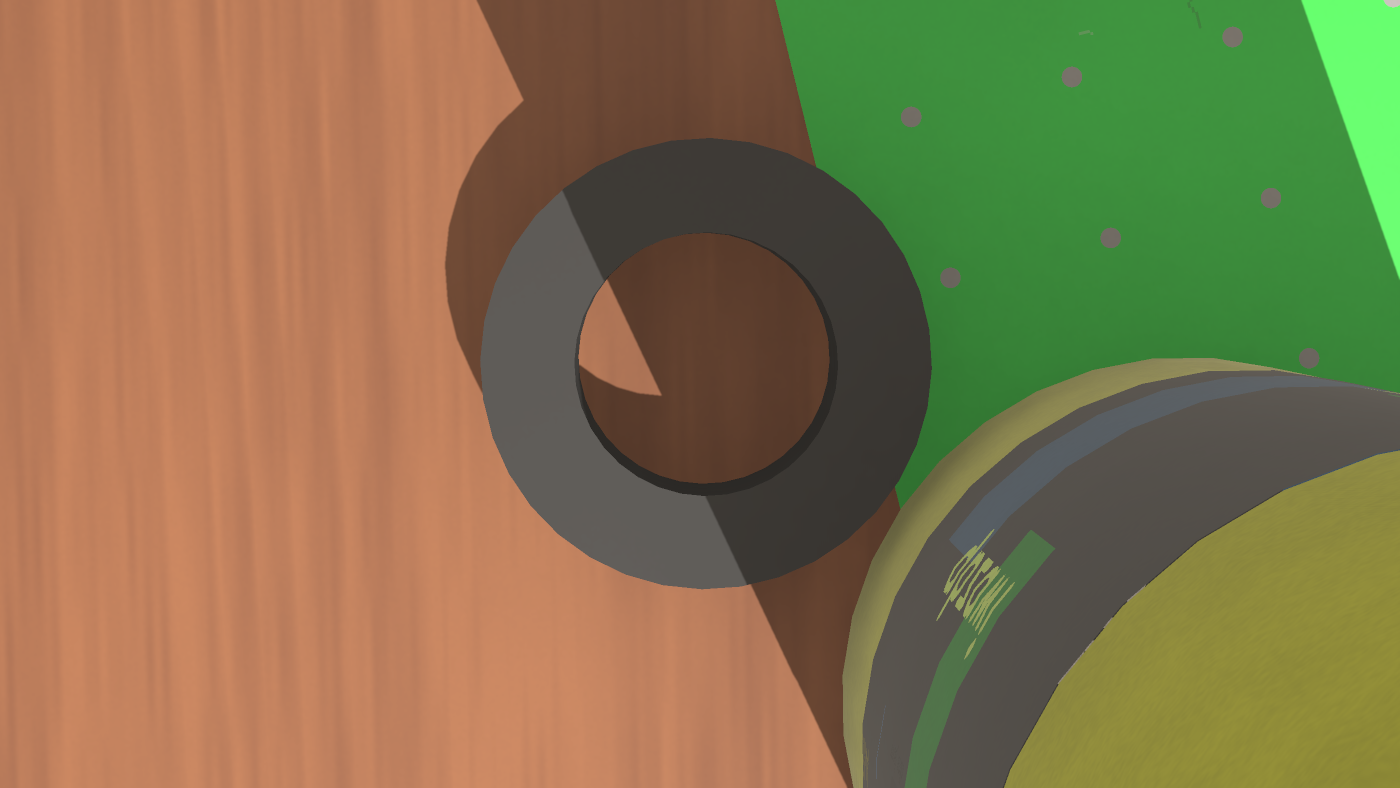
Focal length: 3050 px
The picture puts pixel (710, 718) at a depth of 392 millimeters.
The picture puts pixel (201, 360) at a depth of 388 millimeters.
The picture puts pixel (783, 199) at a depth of 369 millimeters.
